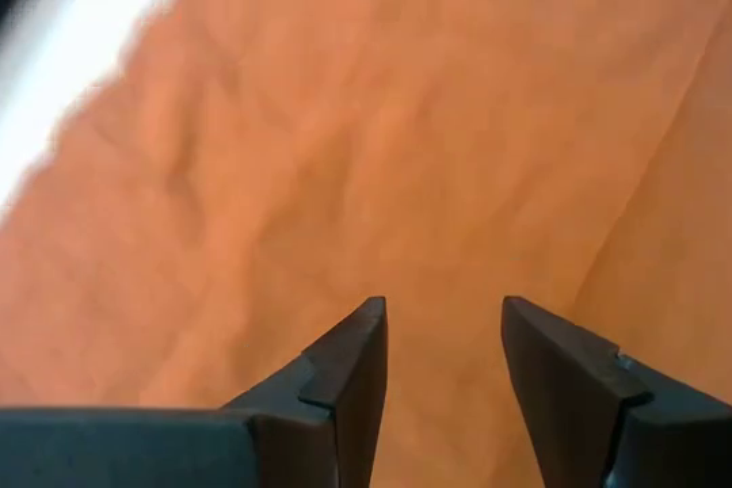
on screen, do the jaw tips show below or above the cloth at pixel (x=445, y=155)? below
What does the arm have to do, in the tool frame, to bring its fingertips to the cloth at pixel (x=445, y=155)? 0.004 m to the right; 0.033 m up; 0.065 m forward
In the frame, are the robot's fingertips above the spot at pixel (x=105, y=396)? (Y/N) Y
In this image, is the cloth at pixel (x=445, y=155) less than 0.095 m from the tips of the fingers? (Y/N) Y
